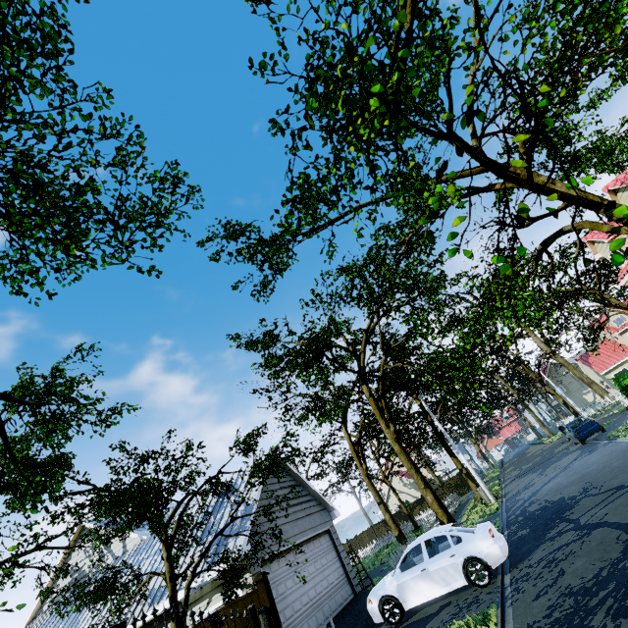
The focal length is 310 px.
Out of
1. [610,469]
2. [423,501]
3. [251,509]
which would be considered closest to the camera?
[251,509]

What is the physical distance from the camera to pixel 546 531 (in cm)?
961

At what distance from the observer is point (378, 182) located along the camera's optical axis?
5277 mm

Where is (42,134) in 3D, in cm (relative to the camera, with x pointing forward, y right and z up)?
(639, -552, 364)

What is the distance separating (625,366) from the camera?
42719 millimetres

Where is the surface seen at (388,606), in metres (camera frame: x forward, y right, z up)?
(9.03, 2.13, -8.42)

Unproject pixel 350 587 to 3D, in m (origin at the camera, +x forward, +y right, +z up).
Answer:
(12.85, 1.51, -11.18)

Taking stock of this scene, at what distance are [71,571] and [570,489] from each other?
25.3m

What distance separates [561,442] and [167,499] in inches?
1506

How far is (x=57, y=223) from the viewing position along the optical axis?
5.95 metres

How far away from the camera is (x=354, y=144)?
4.66 m

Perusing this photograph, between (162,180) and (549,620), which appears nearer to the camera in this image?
(549,620)

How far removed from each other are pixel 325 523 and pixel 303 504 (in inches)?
57.1

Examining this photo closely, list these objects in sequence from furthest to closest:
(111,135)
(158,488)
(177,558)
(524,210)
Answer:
(177,558) > (158,488) > (111,135) > (524,210)

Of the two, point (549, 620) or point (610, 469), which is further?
point (610, 469)

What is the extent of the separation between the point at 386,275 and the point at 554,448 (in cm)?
3069

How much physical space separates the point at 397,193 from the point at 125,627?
8.15m

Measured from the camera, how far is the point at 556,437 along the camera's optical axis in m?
39.7

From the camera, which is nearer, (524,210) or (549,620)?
(524,210)

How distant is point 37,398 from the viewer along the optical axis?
14.0 m

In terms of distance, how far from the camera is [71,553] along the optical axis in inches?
675

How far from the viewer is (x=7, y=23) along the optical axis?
482cm

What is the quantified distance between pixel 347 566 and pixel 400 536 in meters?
8.00
